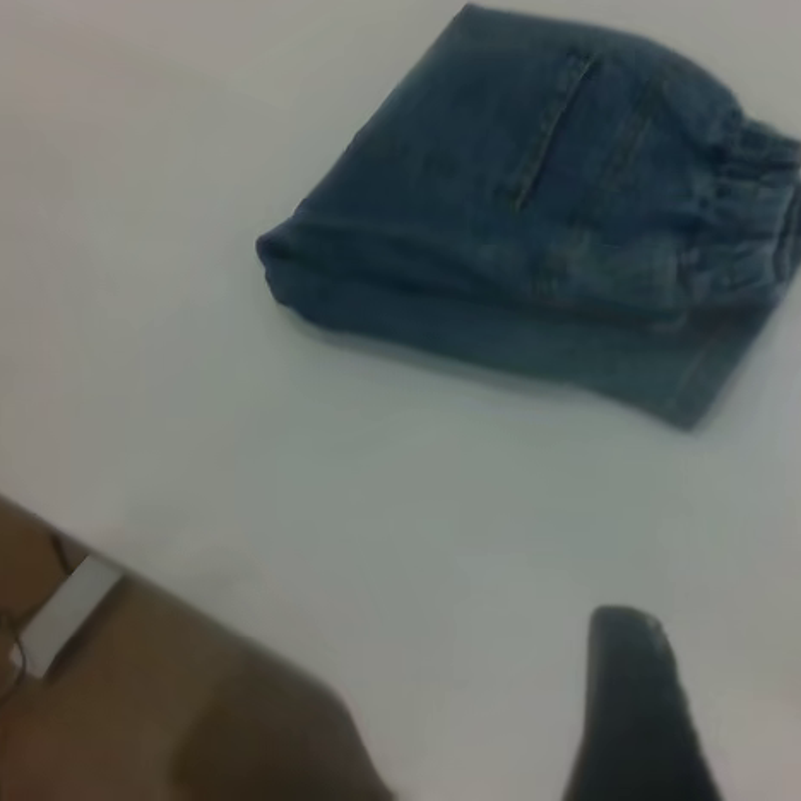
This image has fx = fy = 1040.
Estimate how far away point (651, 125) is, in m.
0.580
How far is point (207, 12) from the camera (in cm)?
71.6
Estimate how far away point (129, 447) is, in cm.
53.0
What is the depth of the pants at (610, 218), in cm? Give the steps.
Actual size ≈ 26.2 cm
Edges: (348, 145), (796, 270)
Apparent size = √((796 − 348)² + (270 − 145)²) = 465 px
Depth = focal length × actual size / apparent size = 1040 × 26.2 / 465 = 58.6 cm
